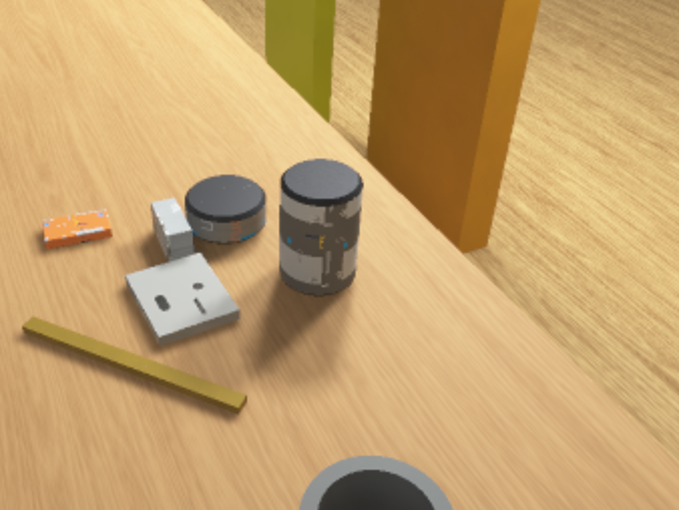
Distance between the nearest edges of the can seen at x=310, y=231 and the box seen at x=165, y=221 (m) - 0.088 metres
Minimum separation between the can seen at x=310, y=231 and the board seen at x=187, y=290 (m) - 0.057 metres
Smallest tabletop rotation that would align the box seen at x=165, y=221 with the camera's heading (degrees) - 28°
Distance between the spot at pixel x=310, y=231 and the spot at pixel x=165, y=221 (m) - 0.163 metres
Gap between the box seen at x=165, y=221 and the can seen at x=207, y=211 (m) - 0.007 metres
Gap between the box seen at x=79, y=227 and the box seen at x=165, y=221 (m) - 0.043 metres
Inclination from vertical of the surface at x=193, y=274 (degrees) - 89°
